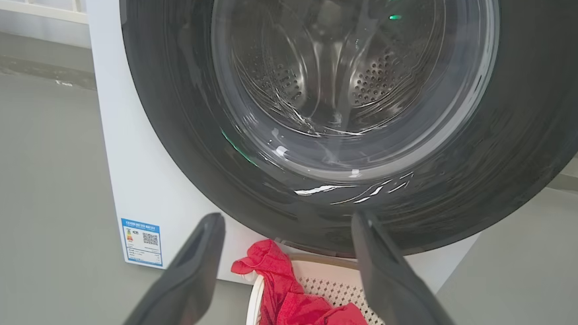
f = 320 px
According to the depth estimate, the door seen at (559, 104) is 325 mm from the camera.
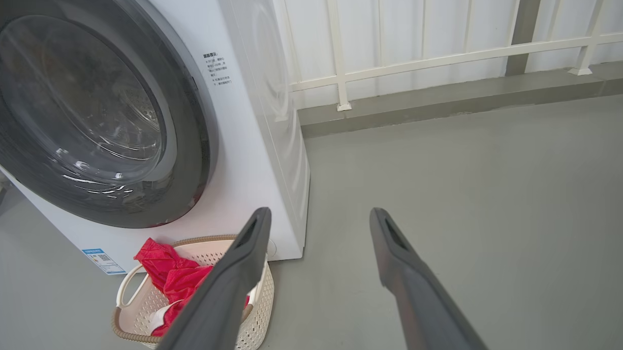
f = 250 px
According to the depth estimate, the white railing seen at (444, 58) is 1238 mm from the camera.
